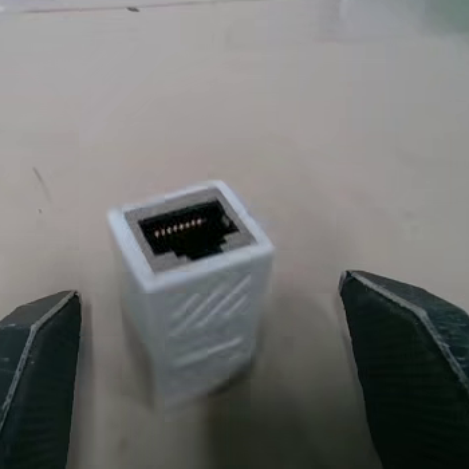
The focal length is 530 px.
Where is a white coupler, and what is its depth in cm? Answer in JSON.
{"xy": [190, 298], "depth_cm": 8.3}
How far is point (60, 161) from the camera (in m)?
0.14
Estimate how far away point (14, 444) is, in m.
0.06
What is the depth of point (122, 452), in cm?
9.1
